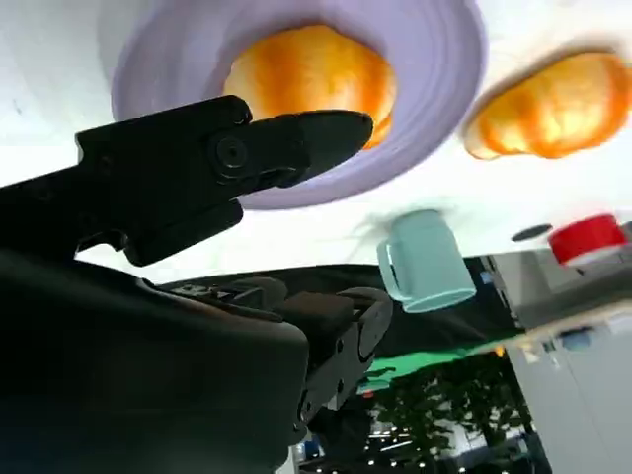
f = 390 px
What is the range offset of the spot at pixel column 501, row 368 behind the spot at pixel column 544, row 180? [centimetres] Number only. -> 335
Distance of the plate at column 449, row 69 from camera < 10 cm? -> No.
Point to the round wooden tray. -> Round wooden tray not visible.
